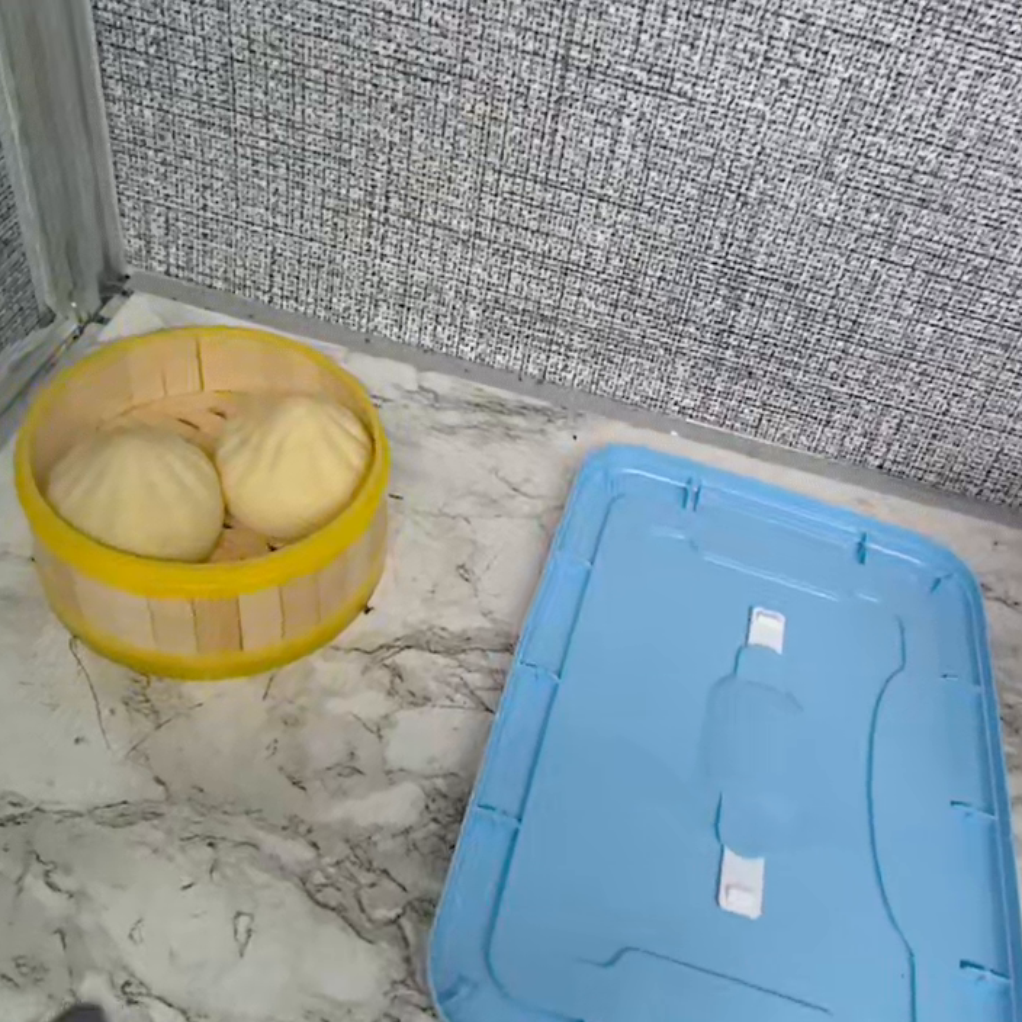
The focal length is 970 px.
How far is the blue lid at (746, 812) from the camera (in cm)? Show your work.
True size ≈ 25.0 cm
Opposite edges: (491, 735), (1016, 895)
Size in the image = sqrt((1016 - 491)^2 + (895 - 735)^2) = 549 px
Depth = focal length * true size / size in the image = 970 * 25.0 / 549 = 44.2 cm
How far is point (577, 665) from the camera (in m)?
0.484
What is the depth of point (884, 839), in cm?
45.4
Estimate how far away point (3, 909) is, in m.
0.363
